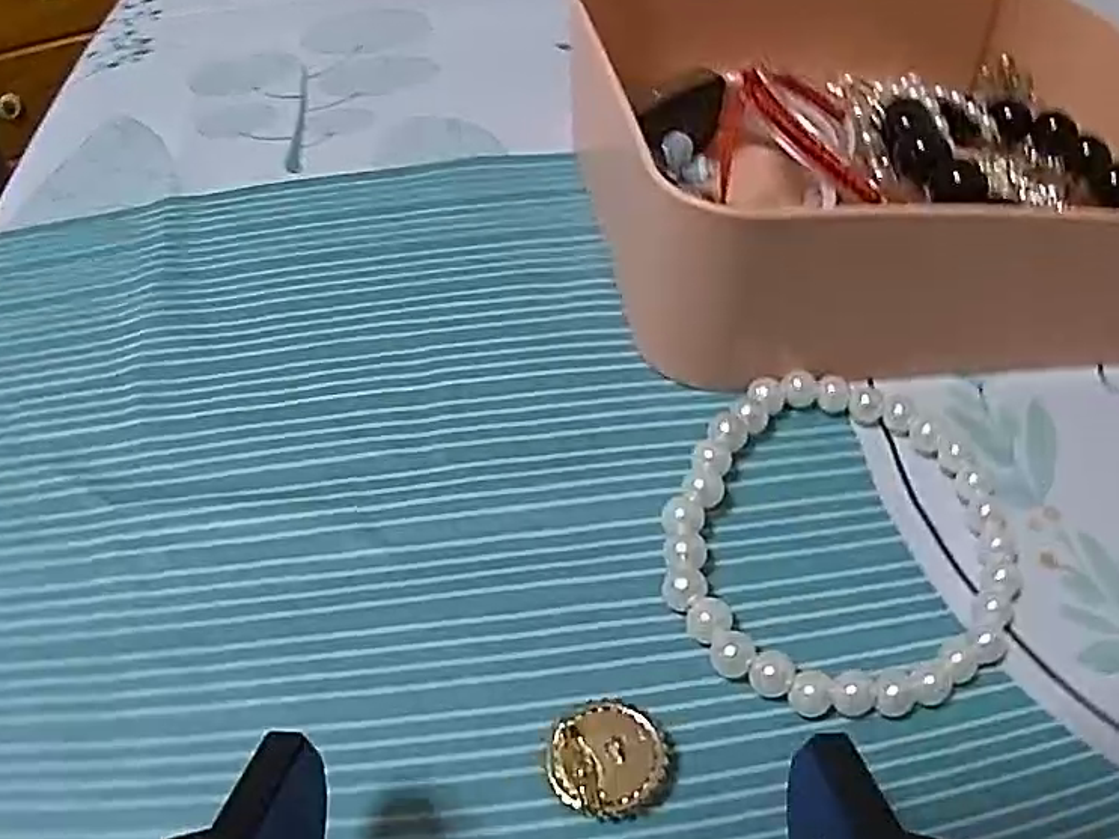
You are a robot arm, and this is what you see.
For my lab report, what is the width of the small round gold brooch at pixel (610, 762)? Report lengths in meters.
0.020 meters

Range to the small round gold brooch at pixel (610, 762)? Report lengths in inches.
5.5 inches

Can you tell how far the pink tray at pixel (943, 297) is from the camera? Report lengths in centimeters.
17.3 centimeters

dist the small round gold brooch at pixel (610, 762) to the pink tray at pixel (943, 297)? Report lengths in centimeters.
11.4 centimeters

